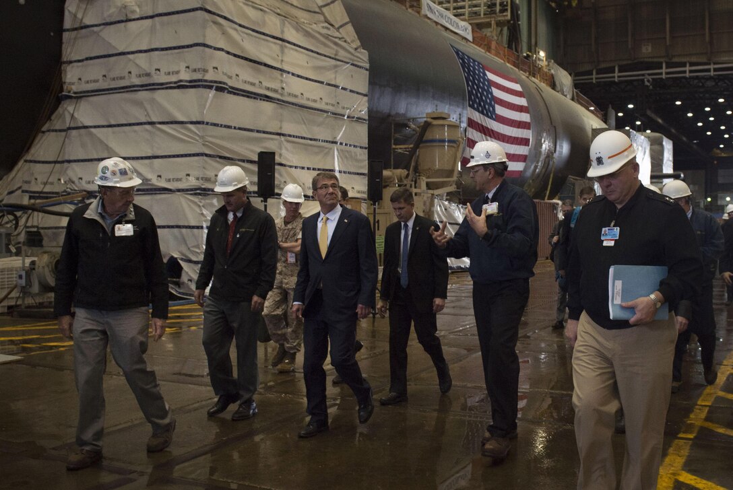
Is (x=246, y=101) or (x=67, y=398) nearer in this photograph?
(x=67, y=398)

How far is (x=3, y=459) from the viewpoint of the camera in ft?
14.4

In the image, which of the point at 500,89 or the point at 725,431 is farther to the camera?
the point at 500,89

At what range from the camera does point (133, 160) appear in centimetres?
1231

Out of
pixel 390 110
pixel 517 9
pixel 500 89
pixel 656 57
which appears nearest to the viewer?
pixel 390 110

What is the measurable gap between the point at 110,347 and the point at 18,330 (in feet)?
19.3

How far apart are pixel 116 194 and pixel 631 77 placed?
1569 inches

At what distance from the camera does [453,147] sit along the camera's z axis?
17531mm

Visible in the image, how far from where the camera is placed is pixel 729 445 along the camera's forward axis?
457 cm

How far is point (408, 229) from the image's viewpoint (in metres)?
6.00

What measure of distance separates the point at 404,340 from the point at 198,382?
2019mm

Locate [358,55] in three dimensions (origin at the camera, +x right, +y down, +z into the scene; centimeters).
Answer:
(-16, -403, 1512)

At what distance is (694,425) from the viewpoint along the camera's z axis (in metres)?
5.06

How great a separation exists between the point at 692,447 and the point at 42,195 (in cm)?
1189

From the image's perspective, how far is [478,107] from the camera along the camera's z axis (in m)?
20.9

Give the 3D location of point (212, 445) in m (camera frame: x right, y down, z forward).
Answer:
(-1.01, 1.32, 4.68)

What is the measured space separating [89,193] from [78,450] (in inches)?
352

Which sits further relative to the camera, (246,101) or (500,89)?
(500,89)

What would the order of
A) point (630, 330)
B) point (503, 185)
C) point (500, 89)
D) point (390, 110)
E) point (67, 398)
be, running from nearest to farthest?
point (630, 330)
point (503, 185)
point (67, 398)
point (390, 110)
point (500, 89)

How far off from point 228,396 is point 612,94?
42.3m

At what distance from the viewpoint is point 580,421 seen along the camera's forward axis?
10.7 ft

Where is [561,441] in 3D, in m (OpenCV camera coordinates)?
(1.28, 1.30, 4.67)

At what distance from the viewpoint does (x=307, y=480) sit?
3.98 meters
